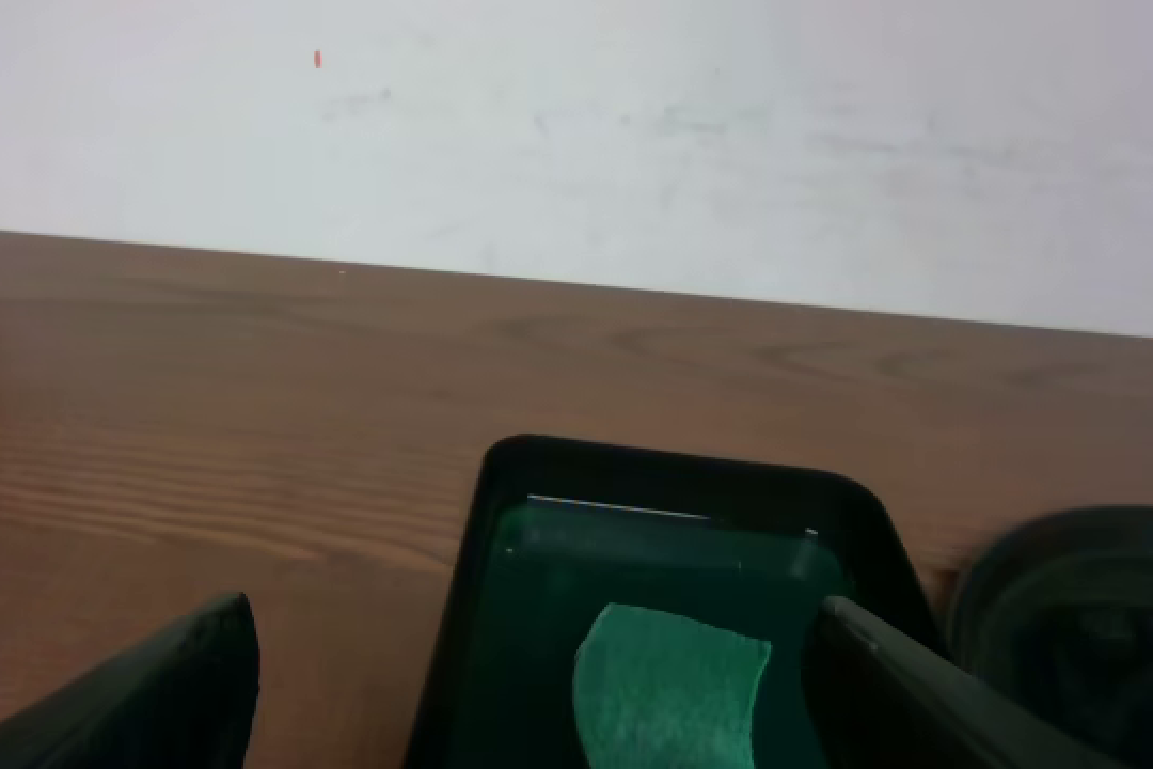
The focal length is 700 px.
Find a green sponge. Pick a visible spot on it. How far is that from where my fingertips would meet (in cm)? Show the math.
Where the fingertips would meet: at (525, 632), depth ≈ 9.5 cm
Green sponge: at (667, 671), depth ≈ 24.2 cm
Ahead = object depth − fingertip depth = 24.2 − 9.5 = 14.7 cm
Right of the fingertips ≈ 4.8 cm
Down from the fingertips ≈ 6.6 cm
Straight-line distance = √(ahead² + right² + down²) = √(14.7² + 4.8² + 6.6²) = 16.8 cm
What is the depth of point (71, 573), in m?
0.298
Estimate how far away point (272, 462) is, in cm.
37.4
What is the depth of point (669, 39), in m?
0.503
